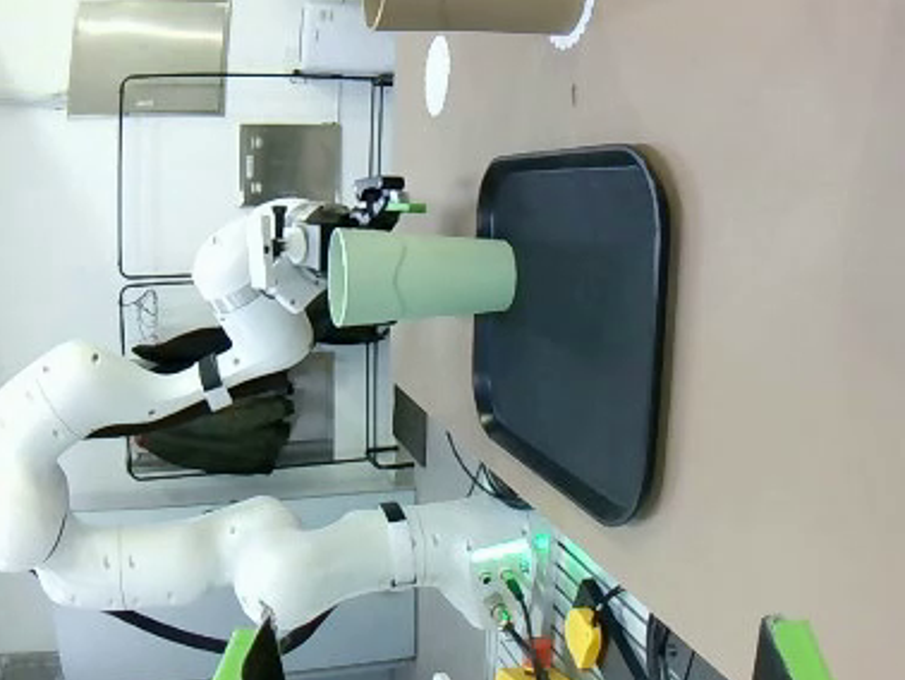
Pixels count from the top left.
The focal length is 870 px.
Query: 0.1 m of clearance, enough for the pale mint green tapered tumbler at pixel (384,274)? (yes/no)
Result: yes
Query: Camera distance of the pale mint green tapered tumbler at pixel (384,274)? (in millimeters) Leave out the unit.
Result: 714
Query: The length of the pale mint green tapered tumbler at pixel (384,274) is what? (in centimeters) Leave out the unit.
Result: 16.5
